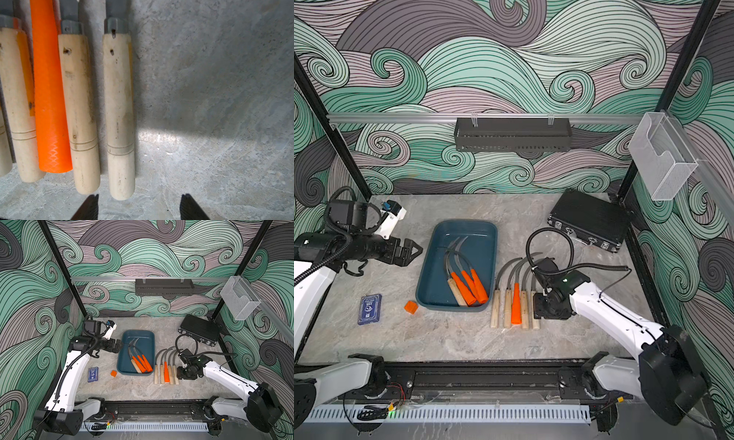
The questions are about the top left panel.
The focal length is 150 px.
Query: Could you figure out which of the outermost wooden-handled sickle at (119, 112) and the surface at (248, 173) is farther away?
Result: Farther: the surface at (248, 173)
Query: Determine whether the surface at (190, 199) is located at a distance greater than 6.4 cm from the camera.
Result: Yes.
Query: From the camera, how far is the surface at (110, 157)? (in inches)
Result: It's 4.8 in away.
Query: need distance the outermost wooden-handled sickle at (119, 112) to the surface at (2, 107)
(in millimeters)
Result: Best guess: 127 mm.
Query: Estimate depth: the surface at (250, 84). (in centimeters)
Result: Estimated at 12.3 cm.
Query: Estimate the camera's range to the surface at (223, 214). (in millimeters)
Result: I'd say 157 mm.
